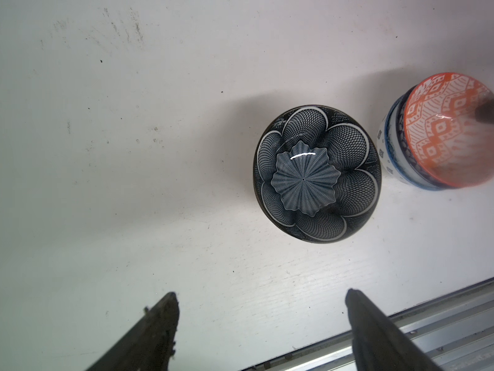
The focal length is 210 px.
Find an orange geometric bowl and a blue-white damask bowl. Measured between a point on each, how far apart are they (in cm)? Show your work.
Orange geometric bowl: at (459, 148), depth ~ 24.5 cm
Blue-white damask bowl: at (317, 164), depth ~ 22.2 cm
Gap across the image ~ 17.5 cm
Depth gap = 24.5 - 22.2 = 2.3 cm
Total distance = sqrt(gap across the image**2 + depth gap**2) = sqrt(17.5**2 + 2.3**2) = 17.7 cm
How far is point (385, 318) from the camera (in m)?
0.075
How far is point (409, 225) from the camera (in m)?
0.292
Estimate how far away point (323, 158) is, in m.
0.221
